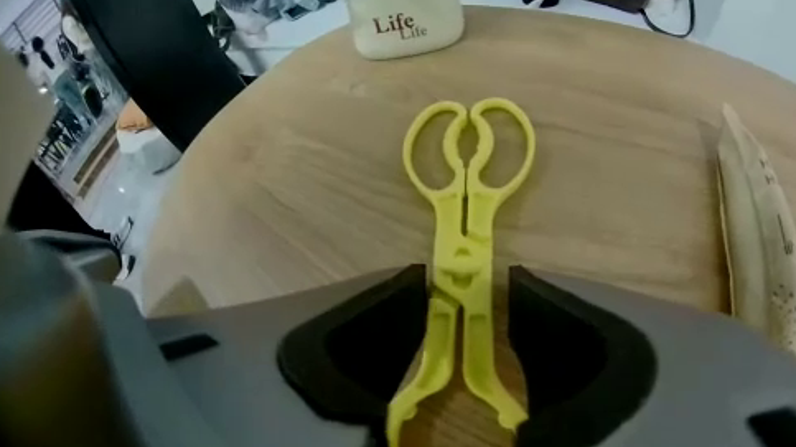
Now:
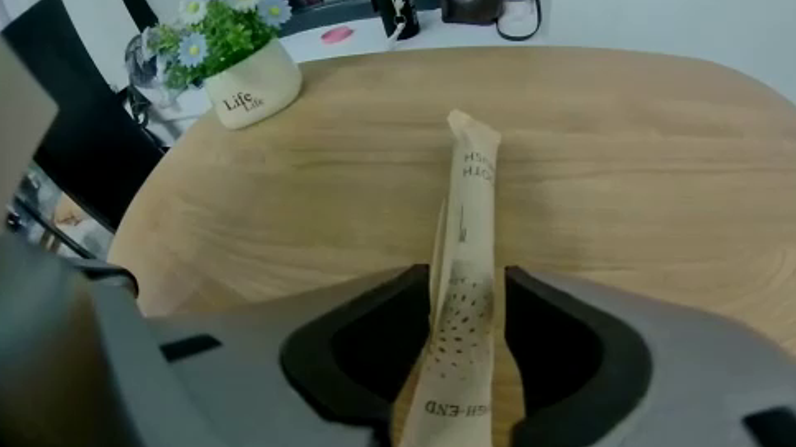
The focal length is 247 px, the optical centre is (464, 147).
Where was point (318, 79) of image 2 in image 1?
[483, 24]
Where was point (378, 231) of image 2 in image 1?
[650, 226]
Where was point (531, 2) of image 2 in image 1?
[678, 1]
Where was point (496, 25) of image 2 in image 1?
[643, 15]
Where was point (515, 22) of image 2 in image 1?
[660, 16]
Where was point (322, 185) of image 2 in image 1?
[549, 151]
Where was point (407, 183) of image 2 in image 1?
[666, 172]
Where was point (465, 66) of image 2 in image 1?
[666, 52]
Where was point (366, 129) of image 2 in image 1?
[585, 94]
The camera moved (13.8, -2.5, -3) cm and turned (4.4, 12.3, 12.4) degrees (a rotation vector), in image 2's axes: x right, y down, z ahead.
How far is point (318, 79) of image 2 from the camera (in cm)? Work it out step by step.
In image 1: (483, 24)
Lens distortion: too large to triangulate
Estimated depth ~ 31.4 cm
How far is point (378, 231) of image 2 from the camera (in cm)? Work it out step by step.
In image 1: (650, 226)
Lens distortion: too large to triangulate
Estimated depth ~ 15.5 cm
